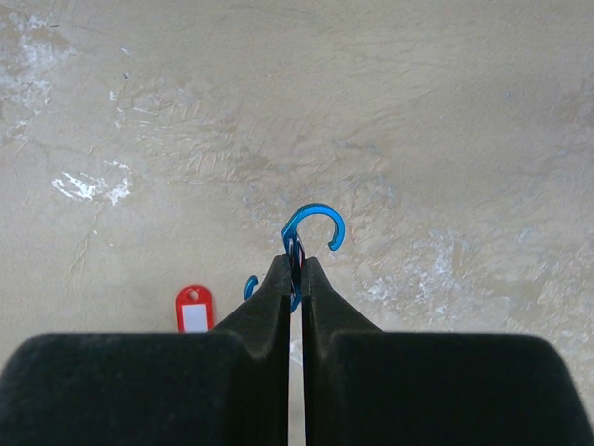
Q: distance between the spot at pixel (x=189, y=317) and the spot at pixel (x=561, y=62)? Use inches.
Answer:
Straight-line distance, the spot at pixel (x=189, y=317) to the spot at pixel (x=561, y=62): 10.5 inches.
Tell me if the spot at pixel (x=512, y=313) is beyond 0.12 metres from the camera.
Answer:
Yes.
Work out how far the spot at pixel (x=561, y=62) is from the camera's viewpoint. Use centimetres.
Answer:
The depth of the spot at pixel (x=561, y=62) is 22.0 centimetres.
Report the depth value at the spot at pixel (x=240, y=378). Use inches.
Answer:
The z-distance from the camera to the spot at pixel (x=240, y=378) is 1.6 inches.
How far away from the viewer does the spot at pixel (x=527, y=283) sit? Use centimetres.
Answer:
The z-distance from the camera to the spot at pixel (x=527, y=283) is 24.1 centimetres.
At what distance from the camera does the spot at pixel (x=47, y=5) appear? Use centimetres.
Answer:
The distance from the camera to the spot at pixel (x=47, y=5) is 21.5 centimetres.
